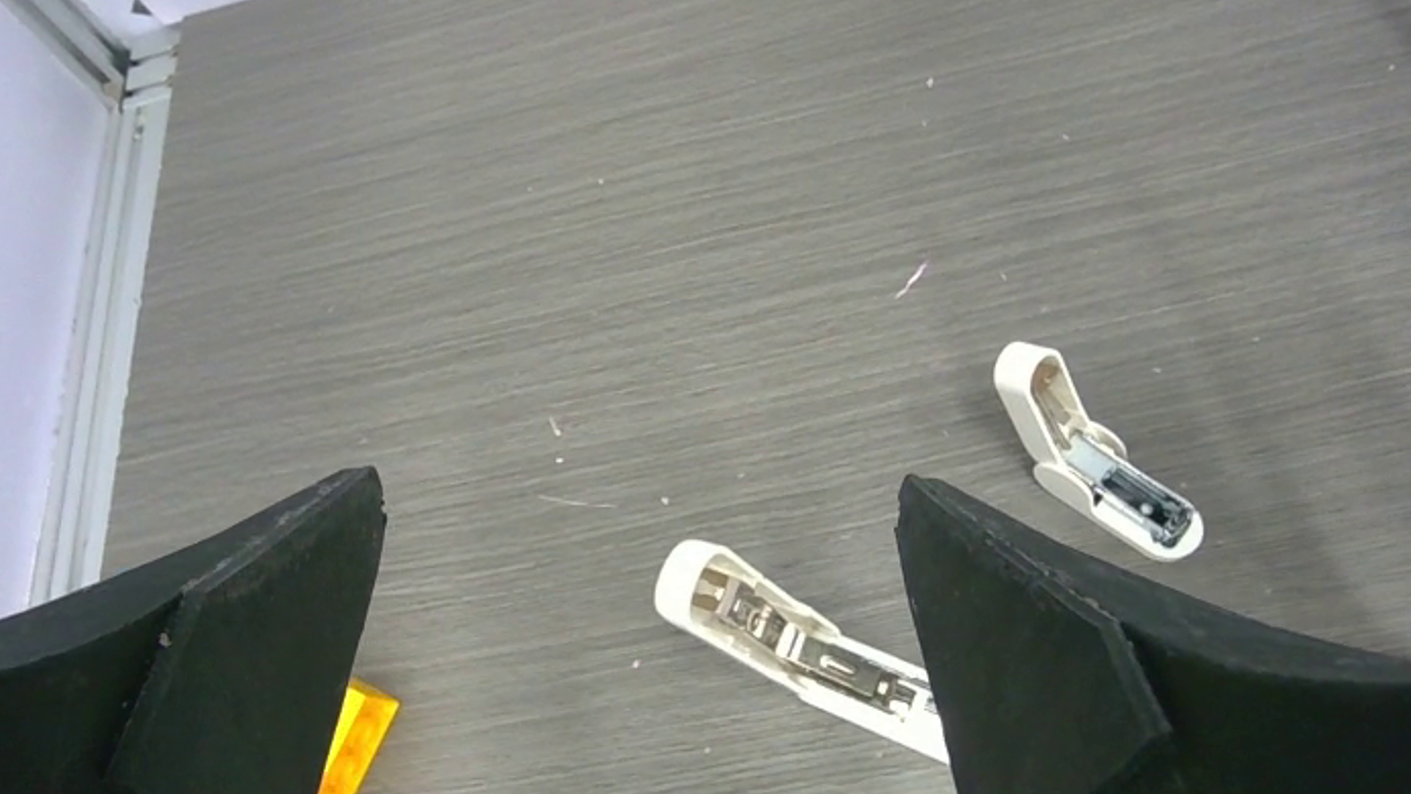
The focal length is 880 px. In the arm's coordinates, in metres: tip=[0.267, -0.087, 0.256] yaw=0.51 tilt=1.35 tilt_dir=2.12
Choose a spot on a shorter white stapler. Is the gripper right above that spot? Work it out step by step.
Shorter white stapler: pixel (1094, 452)
Going straight down, the gripper lands at: (728, 658)
Error right in the picture: about 0.146 m
Error up in the picture: about 0.083 m
Picture right, in the arm's axes = (cos(yaw), sin(yaw)) = (cos(0.51), sin(0.51)) = (0.873, 0.488)
Picture up, in the arm's axes = (-sin(yaw), cos(yaw)) = (-0.488, 0.873)
Move = error right * picture right + error up * picture up = 0.146 * (0.873, 0.488) + 0.083 * (-0.488, 0.873) = (0.087, 0.144) m
Goal = tip + move = (0.267, -0.087) + (0.087, 0.144) = (0.354, 0.057) m
Distance to move = sqrt(0.087^2 + 0.144^2) = 0.168 m
Lined up (within 0.02 m)? 0.168 >= 0.02, so no
